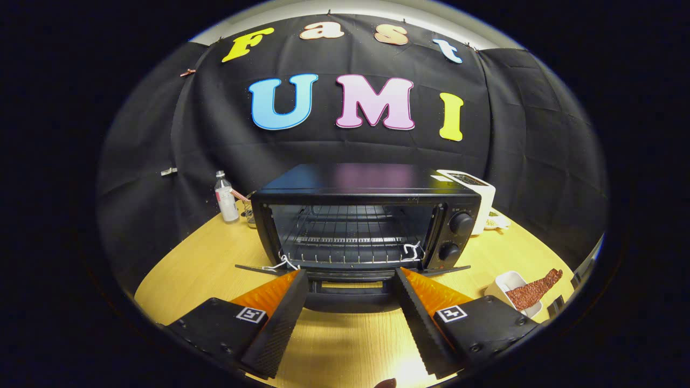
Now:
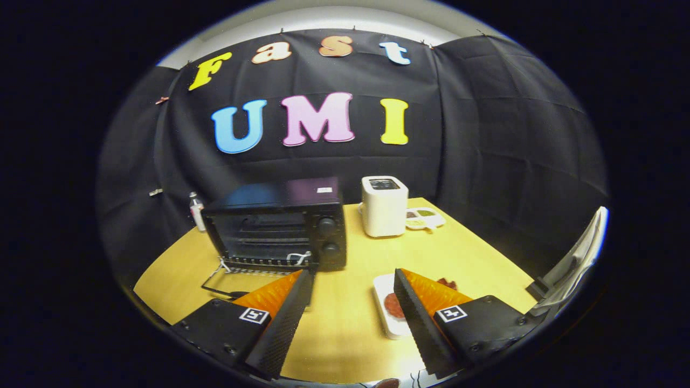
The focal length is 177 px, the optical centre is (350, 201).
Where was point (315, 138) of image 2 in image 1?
[373, 122]
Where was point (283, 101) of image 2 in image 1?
[339, 78]
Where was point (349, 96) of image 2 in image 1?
[410, 83]
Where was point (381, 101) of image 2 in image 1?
[440, 94]
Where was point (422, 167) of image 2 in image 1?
[473, 166]
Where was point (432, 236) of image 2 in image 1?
[503, 237]
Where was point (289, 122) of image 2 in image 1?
[344, 101]
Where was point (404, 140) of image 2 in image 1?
[459, 137]
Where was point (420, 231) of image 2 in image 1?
[492, 232]
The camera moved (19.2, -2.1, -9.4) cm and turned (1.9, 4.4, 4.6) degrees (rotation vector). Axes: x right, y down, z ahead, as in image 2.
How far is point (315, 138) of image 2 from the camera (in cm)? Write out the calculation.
Match in image 1: (373, 122)
Lens distortion: too large to triangulate
Depth ≈ 82.3 cm
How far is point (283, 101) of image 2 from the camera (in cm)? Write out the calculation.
Match in image 1: (339, 78)
Lens distortion: too large to triangulate
Depth ≈ 71.7 cm
